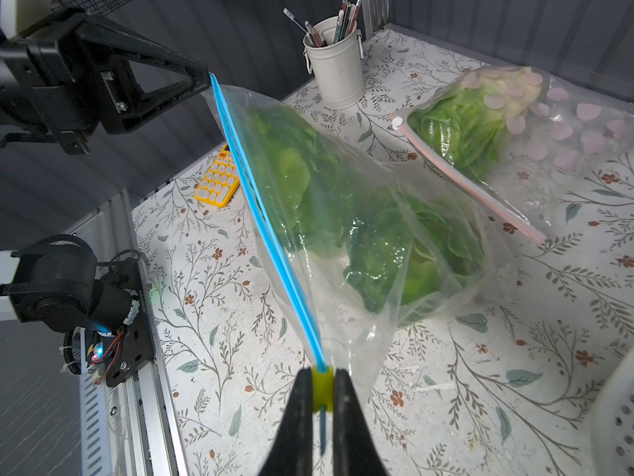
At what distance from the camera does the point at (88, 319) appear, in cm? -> about 37.7 cm
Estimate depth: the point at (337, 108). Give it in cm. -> about 52.7 cm
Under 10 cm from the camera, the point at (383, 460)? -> nope
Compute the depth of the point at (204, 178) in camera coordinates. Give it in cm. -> about 53.3 cm
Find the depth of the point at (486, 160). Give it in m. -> about 0.305 m
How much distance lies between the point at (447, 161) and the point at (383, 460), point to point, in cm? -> about 31.4 cm
